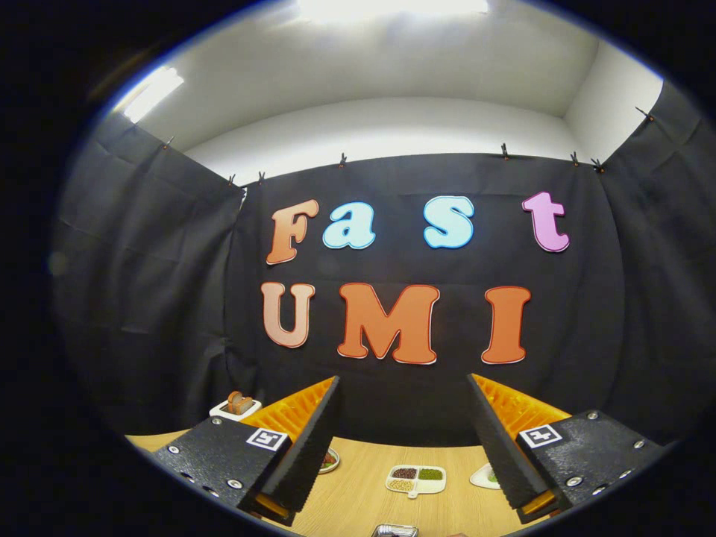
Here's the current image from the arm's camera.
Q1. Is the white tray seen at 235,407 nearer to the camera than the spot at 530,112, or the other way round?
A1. the white tray seen at 235,407

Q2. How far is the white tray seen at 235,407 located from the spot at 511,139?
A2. approx. 78.4 inches

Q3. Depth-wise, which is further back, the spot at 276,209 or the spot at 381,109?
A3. the spot at 381,109

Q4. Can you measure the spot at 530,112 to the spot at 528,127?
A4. approx. 15.9 inches

